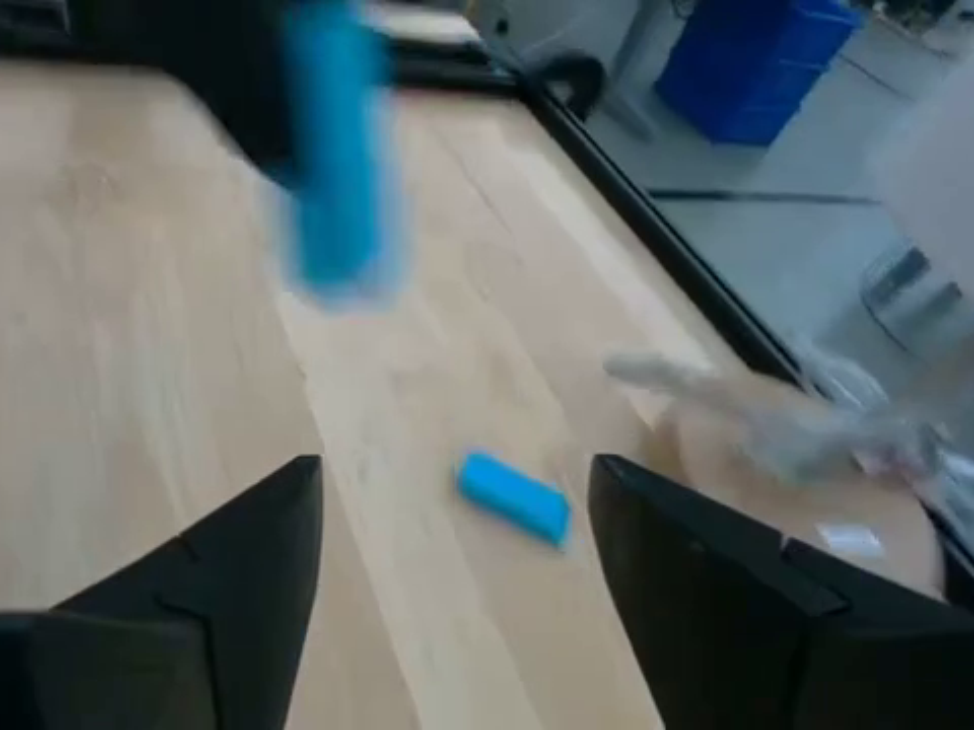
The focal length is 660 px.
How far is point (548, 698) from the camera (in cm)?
25.9
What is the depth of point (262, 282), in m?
0.370
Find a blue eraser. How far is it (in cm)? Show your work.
Location: (496, 485)
Edges: (462, 470), (569, 524)
Apparent span = sqrt((569 - 462)**2 + (524 - 470)**2) = 120 px
True span ~ 5.5 cm
Distance from the camera = focal length * true span / apparent span = 660 * 5.5 / 120 = 30.2 cm
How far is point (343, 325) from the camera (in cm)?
36.5
